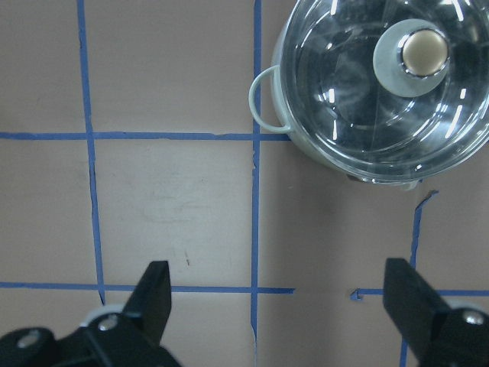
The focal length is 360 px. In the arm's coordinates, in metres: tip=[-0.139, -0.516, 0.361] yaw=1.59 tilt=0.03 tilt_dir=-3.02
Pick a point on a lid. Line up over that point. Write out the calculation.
Lid: pixel (384, 78)
Where the gripper would land: (265, 166)
Error right in the image ≈ 0.108 m
Error up in the image ≈ 0.101 m
Image right, in the arm's axes = (cos(yaw), sin(yaw)) = (cos(1.59), sin(1.59)) = (-0.019, 1.000)
Image up, in the arm's axes = (-sin(yaw), cos(yaw)) = (-1.000, -0.019)
Move = error right · image right + error up · image up = 0.108 · (-0.019, 1.000) + 0.101 · (-1.000, -0.019) = (-0.103, 0.106) m
Goal = tip + move = (-0.139, -0.516) + (-0.103, 0.106) = (-0.242, -0.410) m
Distance to move = √((-0.103)² + 0.106²) = 0.148 m
Lined up before the move (within 0.02 m)? 0.148 ≥ 0.02, so no
